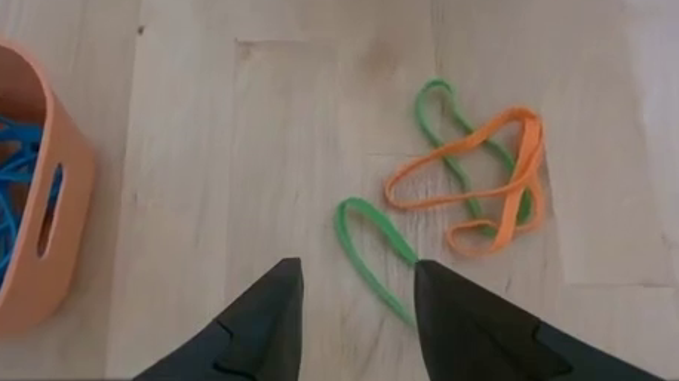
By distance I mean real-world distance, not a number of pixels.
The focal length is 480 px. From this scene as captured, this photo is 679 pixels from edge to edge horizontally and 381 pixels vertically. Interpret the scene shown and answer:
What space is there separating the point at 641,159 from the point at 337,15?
0.155 metres

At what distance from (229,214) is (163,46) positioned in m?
0.087

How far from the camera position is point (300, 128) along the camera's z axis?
0.215m

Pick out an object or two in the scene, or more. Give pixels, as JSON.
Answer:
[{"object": "green band", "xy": [374, 243]}]

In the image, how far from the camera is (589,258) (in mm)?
210

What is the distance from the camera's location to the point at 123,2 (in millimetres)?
225

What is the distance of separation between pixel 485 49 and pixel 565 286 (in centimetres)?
11.4

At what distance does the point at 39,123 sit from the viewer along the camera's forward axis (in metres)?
0.191

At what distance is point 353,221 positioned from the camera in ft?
0.677

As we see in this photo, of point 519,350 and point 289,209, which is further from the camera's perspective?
point 289,209

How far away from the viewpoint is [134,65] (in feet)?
0.711

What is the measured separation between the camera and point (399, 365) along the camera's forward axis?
7.55 inches

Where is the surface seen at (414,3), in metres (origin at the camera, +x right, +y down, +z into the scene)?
(0.036, -0.091, 0.237)

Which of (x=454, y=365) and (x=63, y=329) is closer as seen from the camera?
(x=454, y=365)

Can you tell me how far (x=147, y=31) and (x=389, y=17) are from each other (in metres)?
0.115

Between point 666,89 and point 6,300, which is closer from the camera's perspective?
point 6,300

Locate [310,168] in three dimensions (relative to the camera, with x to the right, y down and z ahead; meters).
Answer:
(-0.013, -0.010, 0.211)

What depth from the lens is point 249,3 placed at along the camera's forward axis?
0.230 meters
